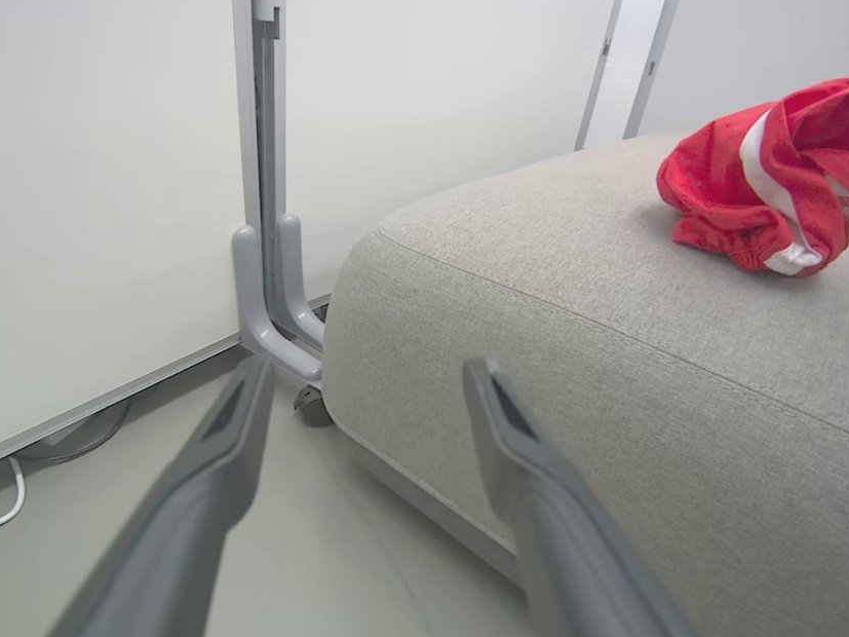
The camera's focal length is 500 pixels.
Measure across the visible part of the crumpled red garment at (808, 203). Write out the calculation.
Real size: about 11.2 cm
Edge pixels: (774, 102), (829, 263)
Apparent size = sqrt((829 - 774)^2 + (263 - 102)^2) = 170 px
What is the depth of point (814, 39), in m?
0.98
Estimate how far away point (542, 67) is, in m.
1.11
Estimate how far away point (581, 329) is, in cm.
34.7
